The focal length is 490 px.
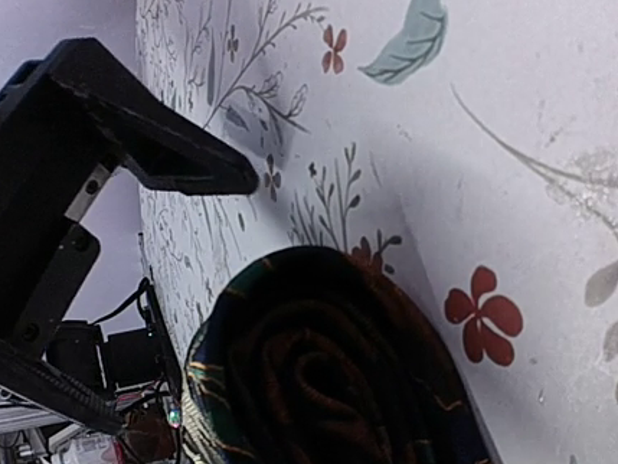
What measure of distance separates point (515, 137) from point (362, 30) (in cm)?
4.6

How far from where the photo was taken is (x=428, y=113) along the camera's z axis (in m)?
0.08

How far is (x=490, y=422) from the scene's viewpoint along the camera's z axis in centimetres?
7.3

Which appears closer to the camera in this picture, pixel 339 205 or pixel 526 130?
pixel 526 130

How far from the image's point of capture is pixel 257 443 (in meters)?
0.08

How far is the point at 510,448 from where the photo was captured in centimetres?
6.9

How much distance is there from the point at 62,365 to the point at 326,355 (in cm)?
45.8

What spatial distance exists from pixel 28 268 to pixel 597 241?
178 mm

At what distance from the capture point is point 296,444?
0.08 meters

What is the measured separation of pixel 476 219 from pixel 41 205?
6.07 inches

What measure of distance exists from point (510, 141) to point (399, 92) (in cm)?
2.9

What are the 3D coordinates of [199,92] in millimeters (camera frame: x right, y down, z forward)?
(-55, -69, 234)

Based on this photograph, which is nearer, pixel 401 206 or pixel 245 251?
pixel 401 206

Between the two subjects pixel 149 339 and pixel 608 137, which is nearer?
pixel 608 137

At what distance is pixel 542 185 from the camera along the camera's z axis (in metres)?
0.06

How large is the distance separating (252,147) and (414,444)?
4.54 inches

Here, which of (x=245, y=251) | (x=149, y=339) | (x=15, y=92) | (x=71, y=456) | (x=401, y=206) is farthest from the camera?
(x=71, y=456)

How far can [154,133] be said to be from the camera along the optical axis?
0.448 ft

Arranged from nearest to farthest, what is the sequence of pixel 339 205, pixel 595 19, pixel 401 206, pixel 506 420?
pixel 595 19, pixel 506 420, pixel 401 206, pixel 339 205

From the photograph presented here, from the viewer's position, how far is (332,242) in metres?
0.12

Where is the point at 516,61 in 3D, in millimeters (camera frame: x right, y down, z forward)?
(28, -24, 61)

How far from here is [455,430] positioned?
78 millimetres

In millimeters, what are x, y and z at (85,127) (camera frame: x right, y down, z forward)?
(-84, -40, 169)
